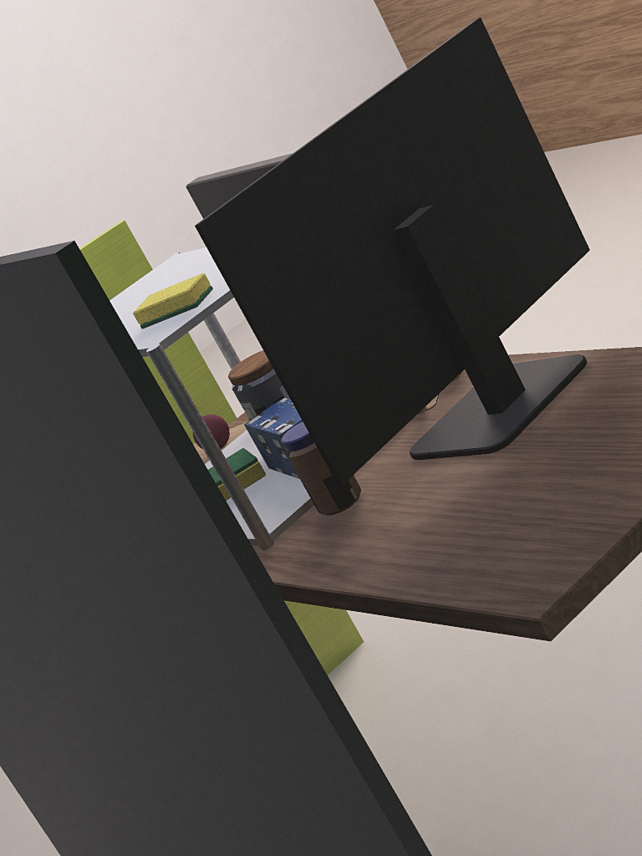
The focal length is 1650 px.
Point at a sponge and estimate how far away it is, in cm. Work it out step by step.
Location: (173, 301)
Endpoints: (134, 316), (210, 285)
Apparent span = sqrt((210 - 134)**2 + (316 - 285)**2) = 82 px
Actual span ~ 10.4 cm
Depth = focal length * actual span / apparent span = 1650 * 10.4 / 82 = 209.3 cm
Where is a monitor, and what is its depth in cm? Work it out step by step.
Location: (406, 262)
Endpoints: (337, 120), (513, 439)
Apparent span = sqrt((513 - 337)**2 + (439 - 120)**2) = 364 px
Actual span ~ 43.8 cm
Depth = focal length * actual span / apparent span = 1650 * 43.8 / 364 = 198.5 cm
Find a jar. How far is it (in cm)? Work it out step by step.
Location: (318, 473)
Endpoints: (297, 425), (345, 509)
Apparent span = sqrt((345 - 297)**2 + (509 - 425)**2) = 97 px
Actual span ~ 12.1 cm
Depth = focal length * actual span / apparent span = 1650 * 12.1 / 97 = 205.8 cm
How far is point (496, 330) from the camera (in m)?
2.120
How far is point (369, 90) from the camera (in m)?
6.084
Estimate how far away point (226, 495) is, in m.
2.276
